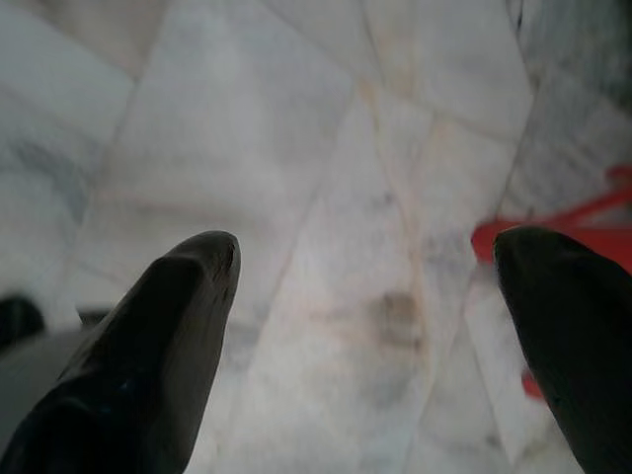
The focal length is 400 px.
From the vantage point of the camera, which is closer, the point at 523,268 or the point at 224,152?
the point at 523,268

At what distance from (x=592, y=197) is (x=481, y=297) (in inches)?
13.49

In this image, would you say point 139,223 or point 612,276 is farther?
point 139,223

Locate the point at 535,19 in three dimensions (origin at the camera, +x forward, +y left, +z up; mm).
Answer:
(797, -440, 422)

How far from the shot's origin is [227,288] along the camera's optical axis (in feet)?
0.291

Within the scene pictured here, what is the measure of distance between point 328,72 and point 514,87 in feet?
1.277

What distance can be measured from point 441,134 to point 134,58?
0.533 metres

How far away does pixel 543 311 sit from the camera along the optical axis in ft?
0.259

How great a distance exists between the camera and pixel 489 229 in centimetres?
71.4

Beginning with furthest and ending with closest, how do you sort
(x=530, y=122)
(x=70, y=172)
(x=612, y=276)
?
(x=530, y=122) > (x=70, y=172) > (x=612, y=276)

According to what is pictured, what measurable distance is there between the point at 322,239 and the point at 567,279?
2.053ft

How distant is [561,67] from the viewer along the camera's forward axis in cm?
82.2

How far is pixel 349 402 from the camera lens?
0.712 meters

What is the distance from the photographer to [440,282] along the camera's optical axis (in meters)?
0.734

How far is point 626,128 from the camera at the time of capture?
853 mm

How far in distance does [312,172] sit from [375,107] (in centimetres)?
15.8

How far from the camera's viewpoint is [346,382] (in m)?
0.710

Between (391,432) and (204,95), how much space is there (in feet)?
2.221

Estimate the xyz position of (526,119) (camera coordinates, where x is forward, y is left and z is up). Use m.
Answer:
(0.794, -0.420, 0.220)

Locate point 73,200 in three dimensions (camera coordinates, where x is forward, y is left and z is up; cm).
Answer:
(63.0, 38.6, 4.6)

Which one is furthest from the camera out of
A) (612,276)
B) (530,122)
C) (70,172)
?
(530,122)

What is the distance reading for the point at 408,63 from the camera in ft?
2.284

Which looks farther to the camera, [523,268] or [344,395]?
[344,395]
